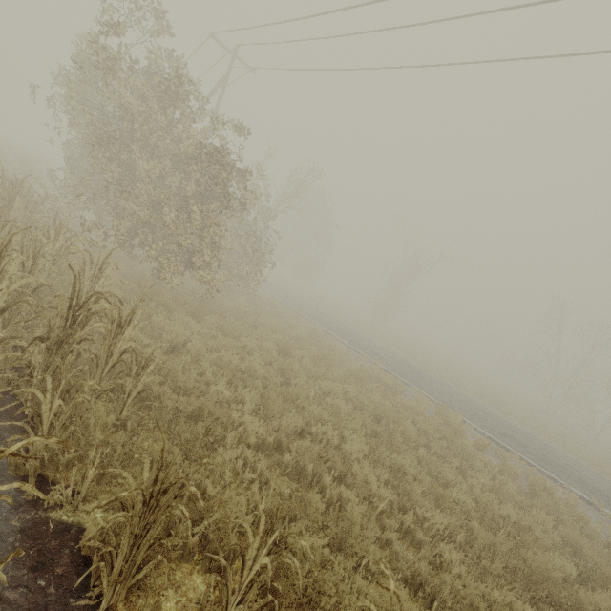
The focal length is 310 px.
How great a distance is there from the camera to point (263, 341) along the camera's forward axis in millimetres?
10125

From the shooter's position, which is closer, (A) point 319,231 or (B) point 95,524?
(B) point 95,524

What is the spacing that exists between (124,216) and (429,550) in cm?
1098

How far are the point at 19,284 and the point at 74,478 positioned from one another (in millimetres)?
2511

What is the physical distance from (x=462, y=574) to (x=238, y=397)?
4217 millimetres

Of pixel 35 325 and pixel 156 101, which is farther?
pixel 156 101

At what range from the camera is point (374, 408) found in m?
9.14

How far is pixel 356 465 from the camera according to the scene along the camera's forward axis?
4859mm

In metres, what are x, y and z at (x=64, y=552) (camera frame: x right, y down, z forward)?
(-2.08, 2.13, 2.63)

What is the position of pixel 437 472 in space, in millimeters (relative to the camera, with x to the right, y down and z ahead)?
(2859, 3602, 6605)

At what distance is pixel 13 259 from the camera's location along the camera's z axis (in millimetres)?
3977

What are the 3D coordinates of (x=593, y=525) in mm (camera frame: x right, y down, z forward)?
(7795, 5959, 8273)

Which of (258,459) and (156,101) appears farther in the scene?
(156,101)

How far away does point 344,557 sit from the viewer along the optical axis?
11.7ft

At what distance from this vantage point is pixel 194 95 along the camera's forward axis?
9.53 meters

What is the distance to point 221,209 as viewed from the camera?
30.4 feet

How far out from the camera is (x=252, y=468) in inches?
172

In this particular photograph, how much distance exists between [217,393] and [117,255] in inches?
370

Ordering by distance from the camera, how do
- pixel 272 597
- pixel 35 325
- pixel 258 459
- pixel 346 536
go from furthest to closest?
pixel 35 325 > pixel 258 459 > pixel 346 536 > pixel 272 597

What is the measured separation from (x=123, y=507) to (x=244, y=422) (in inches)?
111

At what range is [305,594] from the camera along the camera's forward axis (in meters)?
3.04

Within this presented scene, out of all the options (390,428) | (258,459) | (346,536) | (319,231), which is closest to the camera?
(346,536)

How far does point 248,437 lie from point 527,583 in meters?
4.52
